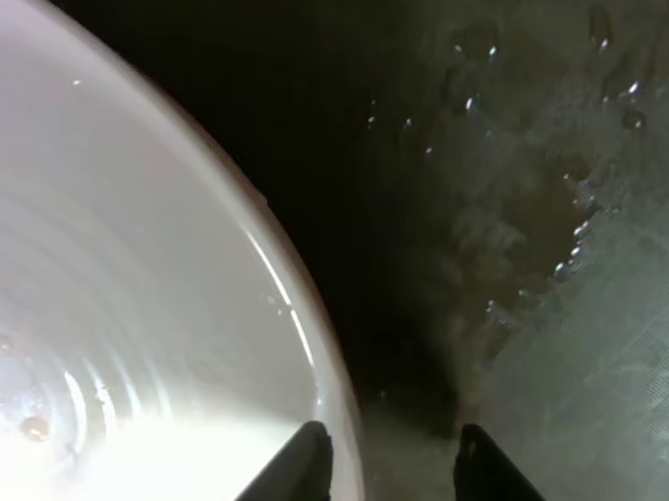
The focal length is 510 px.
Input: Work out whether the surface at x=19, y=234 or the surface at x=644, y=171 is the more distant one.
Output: the surface at x=19, y=234
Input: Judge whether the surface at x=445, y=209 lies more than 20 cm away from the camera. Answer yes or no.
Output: no
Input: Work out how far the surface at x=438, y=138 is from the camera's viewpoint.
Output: 8.4 cm
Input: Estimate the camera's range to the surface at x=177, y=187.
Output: 9.6 cm
